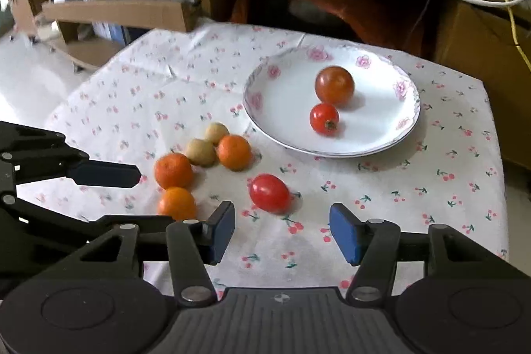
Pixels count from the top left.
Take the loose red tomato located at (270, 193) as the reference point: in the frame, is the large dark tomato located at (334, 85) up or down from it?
up

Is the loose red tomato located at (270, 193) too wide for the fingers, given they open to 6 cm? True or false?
False.

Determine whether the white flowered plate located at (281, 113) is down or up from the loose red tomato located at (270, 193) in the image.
up

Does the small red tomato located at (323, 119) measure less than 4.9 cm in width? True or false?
True.

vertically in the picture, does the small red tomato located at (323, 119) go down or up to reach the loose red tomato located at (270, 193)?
down

